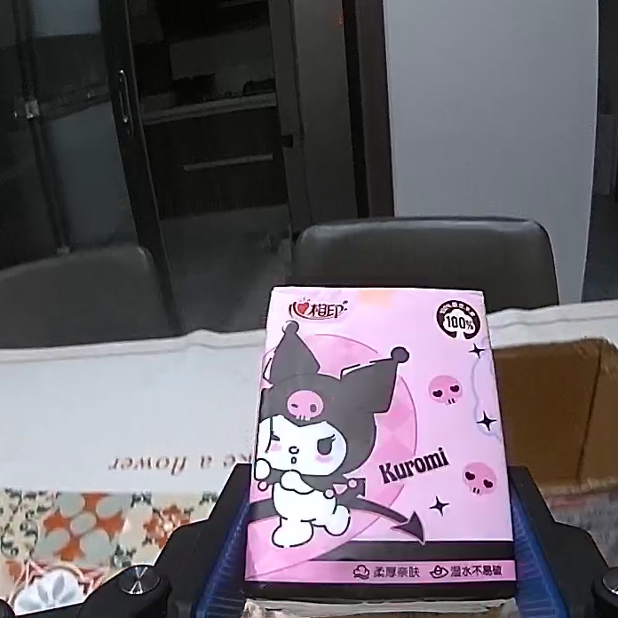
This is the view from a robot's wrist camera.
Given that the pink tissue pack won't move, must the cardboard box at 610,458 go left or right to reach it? Left.
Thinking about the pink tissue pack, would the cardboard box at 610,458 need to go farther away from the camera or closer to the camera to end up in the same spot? Closer.
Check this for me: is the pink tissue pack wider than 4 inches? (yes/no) No.
